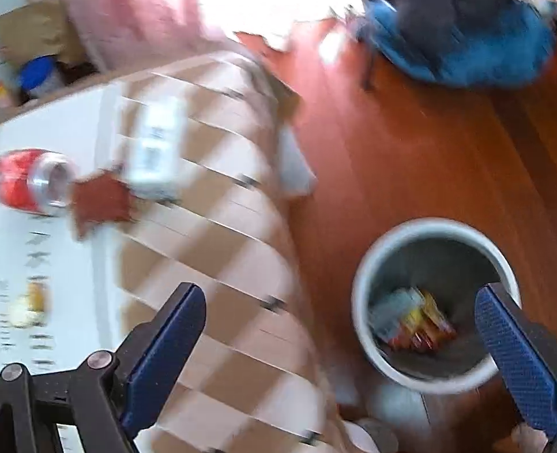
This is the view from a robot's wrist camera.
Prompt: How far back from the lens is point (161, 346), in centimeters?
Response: 8.8cm

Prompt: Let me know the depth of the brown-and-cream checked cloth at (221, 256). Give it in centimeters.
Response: 32.2cm

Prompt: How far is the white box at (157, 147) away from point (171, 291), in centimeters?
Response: 13.8cm

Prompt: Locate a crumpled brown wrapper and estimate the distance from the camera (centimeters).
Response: (101, 201), 33.3cm

